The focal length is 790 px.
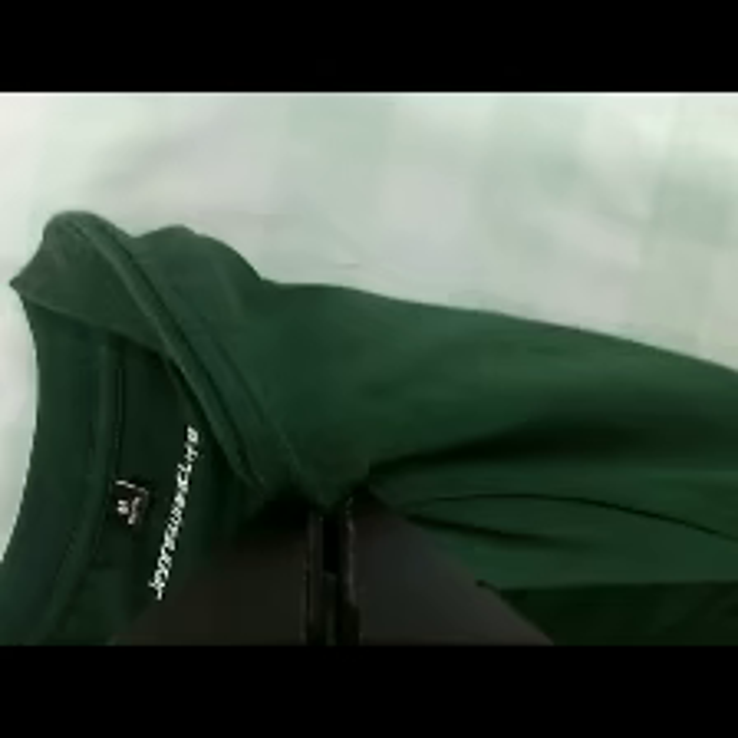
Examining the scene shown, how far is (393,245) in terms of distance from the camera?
0.298 metres

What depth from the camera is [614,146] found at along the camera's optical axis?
1.039 feet

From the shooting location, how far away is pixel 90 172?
0.263m

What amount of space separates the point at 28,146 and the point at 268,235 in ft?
0.275

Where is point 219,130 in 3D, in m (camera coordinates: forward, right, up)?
(0.272, -0.043, 0.087)

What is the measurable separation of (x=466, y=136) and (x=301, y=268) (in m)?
0.080

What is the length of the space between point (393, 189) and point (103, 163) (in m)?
0.103

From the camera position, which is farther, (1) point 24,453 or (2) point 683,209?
(2) point 683,209

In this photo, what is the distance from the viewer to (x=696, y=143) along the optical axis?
0.328 metres

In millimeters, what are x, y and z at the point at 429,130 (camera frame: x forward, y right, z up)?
(292, 32, 93)

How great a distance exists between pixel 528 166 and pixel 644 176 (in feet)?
0.172

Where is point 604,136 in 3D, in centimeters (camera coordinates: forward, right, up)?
(31.4, 10.4, 9.8)

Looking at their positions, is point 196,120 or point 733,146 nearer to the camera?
point 196,120

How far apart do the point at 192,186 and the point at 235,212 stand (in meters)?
0.017

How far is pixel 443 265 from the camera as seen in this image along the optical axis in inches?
12.00

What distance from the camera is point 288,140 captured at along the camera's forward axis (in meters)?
0.278

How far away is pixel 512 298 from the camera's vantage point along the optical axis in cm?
31.4

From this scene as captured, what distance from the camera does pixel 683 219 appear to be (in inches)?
13.02

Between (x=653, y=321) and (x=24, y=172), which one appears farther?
(x=653, y=321)

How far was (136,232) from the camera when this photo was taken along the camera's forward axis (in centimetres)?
27.0
